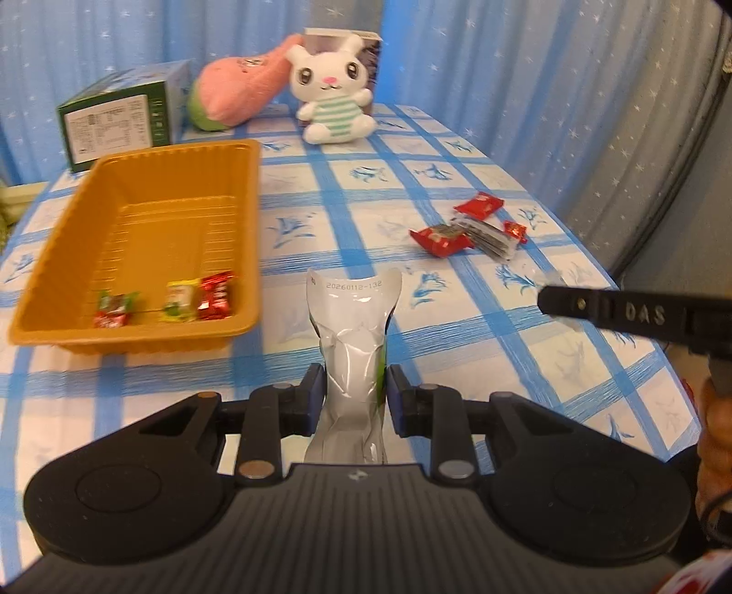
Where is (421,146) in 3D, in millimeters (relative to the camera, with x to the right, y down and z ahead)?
(115, -258, 574)

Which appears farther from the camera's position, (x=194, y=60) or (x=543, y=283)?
(x=194, y=60)

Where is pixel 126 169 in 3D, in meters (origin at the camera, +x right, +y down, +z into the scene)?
(-0.281, -0.146, 0.328)

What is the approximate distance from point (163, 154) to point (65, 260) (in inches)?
6.78

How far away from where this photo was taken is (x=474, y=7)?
55.9 cm

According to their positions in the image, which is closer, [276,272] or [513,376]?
[513,376]

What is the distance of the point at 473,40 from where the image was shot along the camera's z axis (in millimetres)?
623

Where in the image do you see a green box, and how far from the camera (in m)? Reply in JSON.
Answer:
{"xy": [119, 119], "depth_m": 0.388}

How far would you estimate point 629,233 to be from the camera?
3.229ft

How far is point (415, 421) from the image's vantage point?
0.313 ft

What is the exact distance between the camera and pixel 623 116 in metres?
0.763

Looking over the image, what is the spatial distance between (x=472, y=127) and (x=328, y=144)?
49.8cm

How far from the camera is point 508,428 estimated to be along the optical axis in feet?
0.238

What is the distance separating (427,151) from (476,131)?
1.225 ft

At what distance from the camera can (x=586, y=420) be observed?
24.5 cm

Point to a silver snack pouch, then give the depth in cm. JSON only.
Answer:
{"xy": [352, 347], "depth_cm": 14.6}

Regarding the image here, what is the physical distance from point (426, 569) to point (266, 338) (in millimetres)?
249

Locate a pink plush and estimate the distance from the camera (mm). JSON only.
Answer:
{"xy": [238, 87], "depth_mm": 475}

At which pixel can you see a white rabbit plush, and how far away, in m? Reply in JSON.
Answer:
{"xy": [334, 87], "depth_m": 0.462}

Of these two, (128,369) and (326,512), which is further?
(128,369)

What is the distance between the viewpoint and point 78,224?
26.0 centimetres

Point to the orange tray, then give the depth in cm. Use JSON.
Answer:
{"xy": [137, 334], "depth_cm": 18.3}
